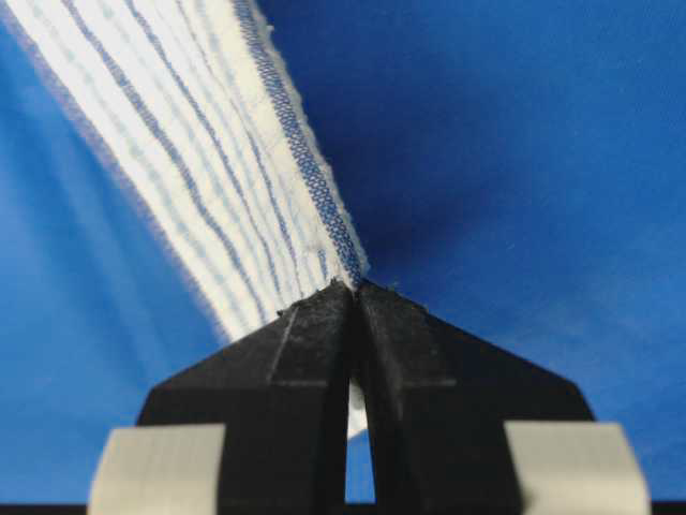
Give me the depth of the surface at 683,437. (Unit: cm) It's roughly 24.4 cm from the lens.
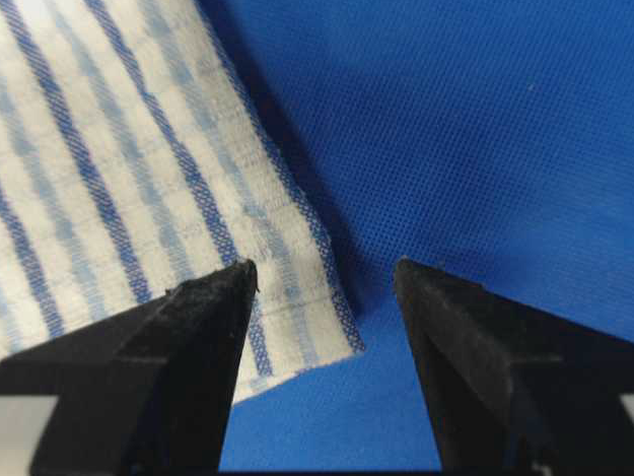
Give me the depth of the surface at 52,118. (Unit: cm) It's roughly 17.4 cm from the lens.
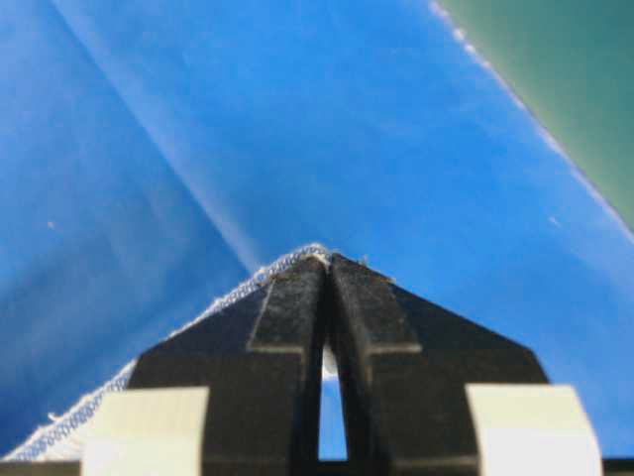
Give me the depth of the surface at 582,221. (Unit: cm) It's roughly 33.1 cm from the lens.
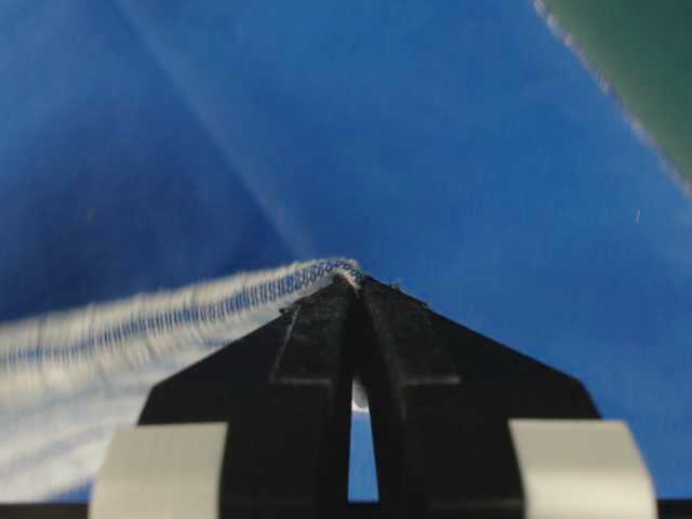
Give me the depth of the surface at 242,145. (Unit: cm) It's roughly 31.7 cm from the lens.
